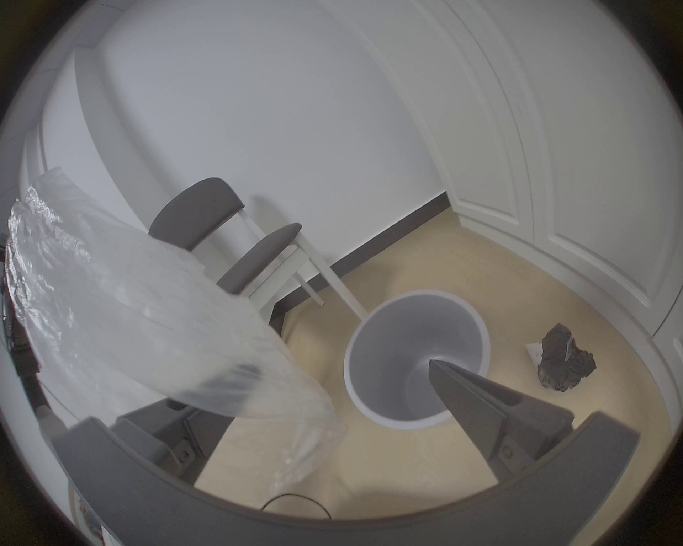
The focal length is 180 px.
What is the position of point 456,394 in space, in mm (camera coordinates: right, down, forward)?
(51, 53, 63)

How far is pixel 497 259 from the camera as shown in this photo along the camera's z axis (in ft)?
1.637

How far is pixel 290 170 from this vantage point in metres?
0.739

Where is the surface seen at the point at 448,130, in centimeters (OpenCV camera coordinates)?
(30.9, -41.4, 39.8)

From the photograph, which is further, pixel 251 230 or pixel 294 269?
pixel 251 230

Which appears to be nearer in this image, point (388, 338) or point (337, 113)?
point (388, 338)

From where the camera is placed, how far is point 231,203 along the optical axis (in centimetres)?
62.9

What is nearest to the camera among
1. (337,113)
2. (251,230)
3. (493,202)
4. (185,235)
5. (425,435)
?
(425,435)

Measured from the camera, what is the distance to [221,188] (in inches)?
23.85

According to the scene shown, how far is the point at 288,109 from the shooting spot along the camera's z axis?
1.979 feet

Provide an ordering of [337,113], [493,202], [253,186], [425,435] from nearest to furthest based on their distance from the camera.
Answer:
[425,435] → [493,202] → [337,113] → [253,186]

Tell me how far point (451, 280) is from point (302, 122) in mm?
866

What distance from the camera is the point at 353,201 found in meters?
0.837

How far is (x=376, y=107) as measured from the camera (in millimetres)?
628

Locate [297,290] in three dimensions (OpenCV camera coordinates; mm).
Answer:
(-251, 99, 1041)

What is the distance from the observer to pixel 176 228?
527 millimetres

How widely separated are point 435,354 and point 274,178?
898mm

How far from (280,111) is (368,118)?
384 millimetres

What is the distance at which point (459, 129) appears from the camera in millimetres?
360

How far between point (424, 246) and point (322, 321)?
581 mm

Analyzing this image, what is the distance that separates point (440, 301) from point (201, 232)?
78.2cm

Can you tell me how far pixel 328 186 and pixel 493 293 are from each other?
2.510ft

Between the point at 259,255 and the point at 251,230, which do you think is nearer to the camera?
the point at 259,255
